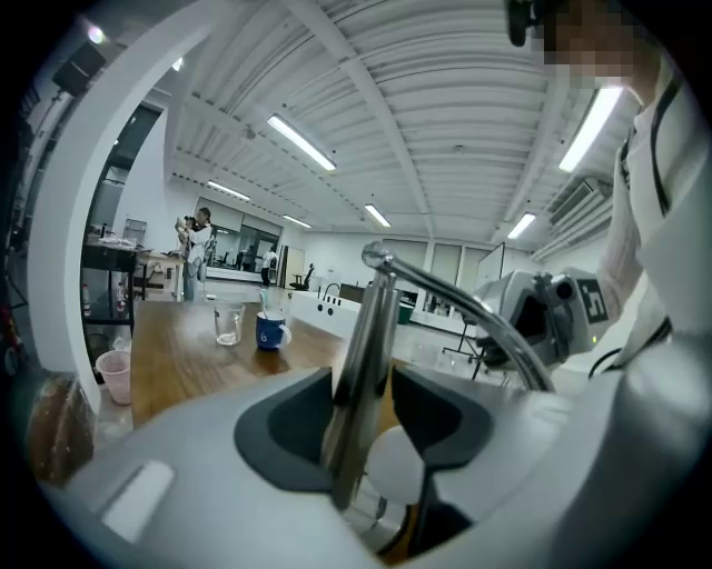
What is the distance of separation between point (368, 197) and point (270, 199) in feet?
9.52

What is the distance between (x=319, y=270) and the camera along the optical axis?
5.24 metres

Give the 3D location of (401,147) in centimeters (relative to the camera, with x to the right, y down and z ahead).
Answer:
(52.6, -172.5, 172.0)

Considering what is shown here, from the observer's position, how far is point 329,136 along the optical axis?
1.85 metres

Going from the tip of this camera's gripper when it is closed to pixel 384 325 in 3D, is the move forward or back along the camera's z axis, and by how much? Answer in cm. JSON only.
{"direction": "back", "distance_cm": 2.3}

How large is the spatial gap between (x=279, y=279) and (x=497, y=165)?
657.2 centimetres

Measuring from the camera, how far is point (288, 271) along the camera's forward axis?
5776mm

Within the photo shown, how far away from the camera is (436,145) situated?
161.6 centimetres

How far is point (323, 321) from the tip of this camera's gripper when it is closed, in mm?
2245

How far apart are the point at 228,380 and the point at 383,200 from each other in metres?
3.96

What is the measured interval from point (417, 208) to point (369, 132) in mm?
2143

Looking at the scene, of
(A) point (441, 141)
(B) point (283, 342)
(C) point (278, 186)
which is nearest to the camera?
(B) point (283, 342)

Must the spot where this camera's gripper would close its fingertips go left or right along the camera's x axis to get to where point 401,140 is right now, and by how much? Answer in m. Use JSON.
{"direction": "right", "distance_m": 0.507}

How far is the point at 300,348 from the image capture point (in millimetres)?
452

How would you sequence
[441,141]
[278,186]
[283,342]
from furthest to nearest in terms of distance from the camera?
1. [278,186]
2. [441,141]
3. [283,342]

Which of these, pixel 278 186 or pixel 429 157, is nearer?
pixel 429 157

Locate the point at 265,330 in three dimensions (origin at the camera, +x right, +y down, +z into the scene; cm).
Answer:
(-22.9, 11.3, 37.2)

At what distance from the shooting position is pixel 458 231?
3.93 metres

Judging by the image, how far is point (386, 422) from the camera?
236 mm

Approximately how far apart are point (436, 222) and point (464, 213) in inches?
32.32

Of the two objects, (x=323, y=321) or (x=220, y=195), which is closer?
(x=323, y=321)

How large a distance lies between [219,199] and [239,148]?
2.77 metres

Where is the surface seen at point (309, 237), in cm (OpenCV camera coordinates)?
(-166.1, -160.8, 543.5)

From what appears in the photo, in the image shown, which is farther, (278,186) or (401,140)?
(278,186)

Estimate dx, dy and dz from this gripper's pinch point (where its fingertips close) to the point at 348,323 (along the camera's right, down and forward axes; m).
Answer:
(-0.136, 0.443, 1.963)

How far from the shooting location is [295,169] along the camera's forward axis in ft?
8.74

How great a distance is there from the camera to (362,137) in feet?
5.92
